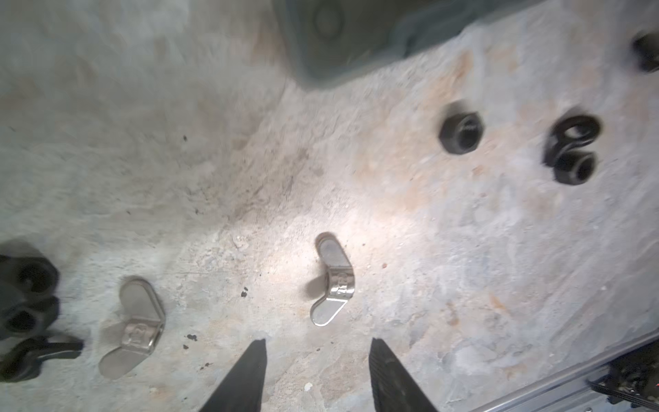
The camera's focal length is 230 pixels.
Question: you're the gripper. is the silvery wing nut near [333, 282] less than 5 cm from your fingertips? Answer in JSON.
Answer: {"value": false}

